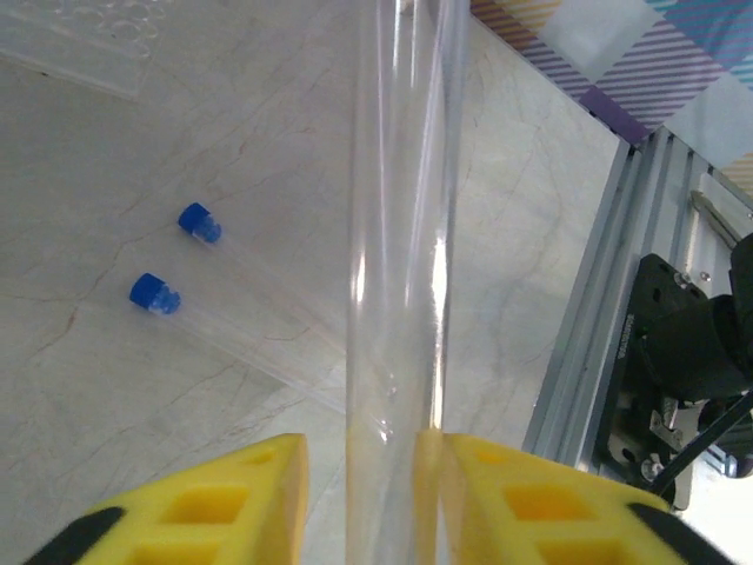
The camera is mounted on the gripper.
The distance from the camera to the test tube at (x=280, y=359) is 241mm.
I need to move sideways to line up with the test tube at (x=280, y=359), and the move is 47mm left.
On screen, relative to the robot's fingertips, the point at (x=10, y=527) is lower.
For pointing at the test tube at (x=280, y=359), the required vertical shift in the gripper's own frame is down.
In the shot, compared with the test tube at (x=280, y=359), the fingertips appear lower.
